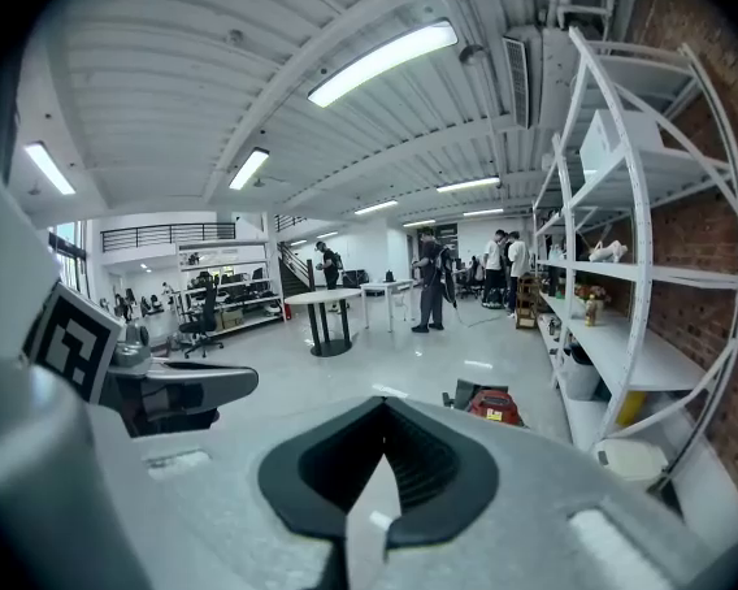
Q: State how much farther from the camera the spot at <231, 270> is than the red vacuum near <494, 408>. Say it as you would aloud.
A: Eleven feet.
